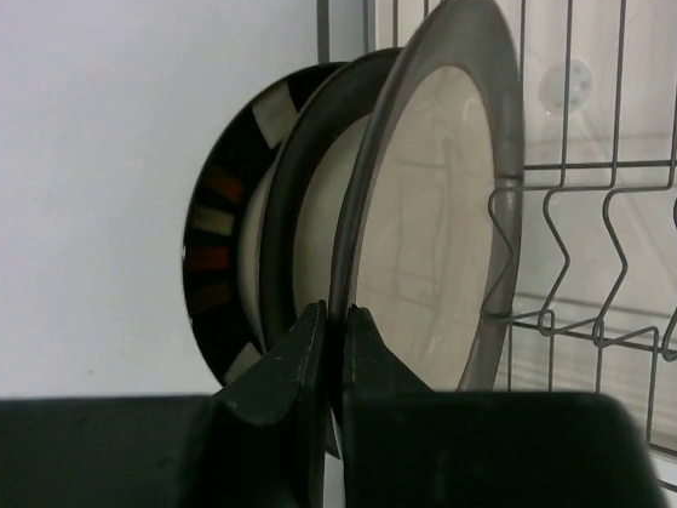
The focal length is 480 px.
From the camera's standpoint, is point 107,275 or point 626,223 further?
point 107,275

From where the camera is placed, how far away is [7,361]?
33.4 centimetres

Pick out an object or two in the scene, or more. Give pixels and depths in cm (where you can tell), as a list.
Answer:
- rack wires (612, 207)
- striped-rim plate (216, 238): 24.2 cm

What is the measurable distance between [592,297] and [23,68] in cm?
41.5

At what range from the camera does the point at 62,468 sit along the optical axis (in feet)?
0.10

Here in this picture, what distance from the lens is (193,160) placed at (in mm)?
412

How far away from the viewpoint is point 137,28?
36.9cm

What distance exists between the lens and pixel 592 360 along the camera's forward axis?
1.030 ft

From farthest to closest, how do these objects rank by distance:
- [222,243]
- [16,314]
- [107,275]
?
[107,275] → [16,314] → [222,243]

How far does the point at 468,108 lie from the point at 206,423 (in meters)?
0.20

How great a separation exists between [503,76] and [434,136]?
6.0cm

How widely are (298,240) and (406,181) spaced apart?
2.03 inches

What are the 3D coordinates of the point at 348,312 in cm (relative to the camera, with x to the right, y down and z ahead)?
(0.3, 1.6, 13.2)

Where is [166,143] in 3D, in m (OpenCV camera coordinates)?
(-0.140, -0.090, 0.394)

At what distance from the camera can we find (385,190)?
0.578 ft

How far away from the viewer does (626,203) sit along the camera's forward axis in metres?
0.30

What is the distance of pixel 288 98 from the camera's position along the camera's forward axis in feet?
0.83

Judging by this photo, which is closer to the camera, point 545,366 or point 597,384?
point 597,384
